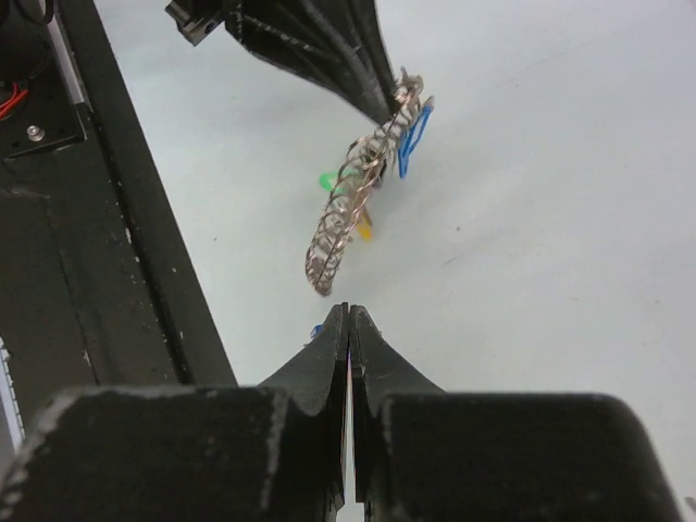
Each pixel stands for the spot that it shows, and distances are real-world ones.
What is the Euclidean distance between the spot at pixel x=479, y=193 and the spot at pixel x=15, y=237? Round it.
17 inches
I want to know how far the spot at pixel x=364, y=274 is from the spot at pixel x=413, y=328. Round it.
3 inches
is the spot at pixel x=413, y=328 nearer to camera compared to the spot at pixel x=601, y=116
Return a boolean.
true
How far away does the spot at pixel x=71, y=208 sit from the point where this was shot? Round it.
15 inches
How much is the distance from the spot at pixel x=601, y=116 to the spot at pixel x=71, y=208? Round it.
23 inches
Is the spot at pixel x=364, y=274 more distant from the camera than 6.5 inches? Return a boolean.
true
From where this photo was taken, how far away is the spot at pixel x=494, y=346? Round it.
16 inches
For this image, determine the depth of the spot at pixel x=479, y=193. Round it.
18 inches
